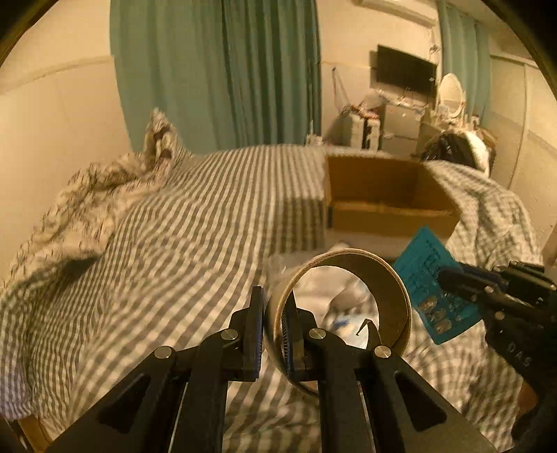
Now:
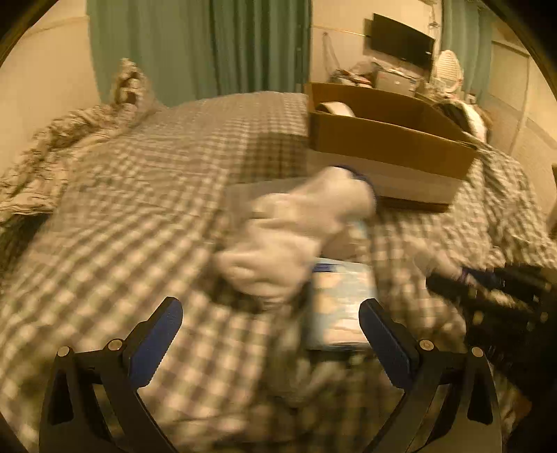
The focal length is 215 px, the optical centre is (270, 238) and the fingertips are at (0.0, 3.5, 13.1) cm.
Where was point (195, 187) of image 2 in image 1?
[237, 250]
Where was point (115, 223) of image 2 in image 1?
[182, 283]
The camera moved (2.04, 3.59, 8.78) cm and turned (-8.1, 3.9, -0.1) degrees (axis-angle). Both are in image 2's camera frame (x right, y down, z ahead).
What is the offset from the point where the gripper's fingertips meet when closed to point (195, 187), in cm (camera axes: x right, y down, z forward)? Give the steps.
In image 1: (237, 250)
Lens distortion: too large to triangulate
Estimated depth ~ 26.0 cm
Right of the camera ~ -9.7 cm
Down from the camera ~ -6.6 cm
Offset = (right, down, depth) - fingertips = (-9.7, -6.6, 26.0) - (0.0, 3.5, 13.1) = (-9.7, -10.1, 12.9) cm
Is that point where the fingertips would close? no
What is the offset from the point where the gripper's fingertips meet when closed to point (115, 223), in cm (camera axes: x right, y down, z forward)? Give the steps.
In image 1: (182, 283)
Lens distortion: too large to triangulate
Estimated depth ~ 15.0 cm
Right of the camera ~ -13.4 cm
Down from the camera ~ -1.3 cm
Offset = (right, down, depth) - fingertips = (-13.4, -1.3, 15.0) - (0.0, 3.5, 13.1) = (-13.4, -4.8, 1.9) cm
Is that point where the fingertips would close? no
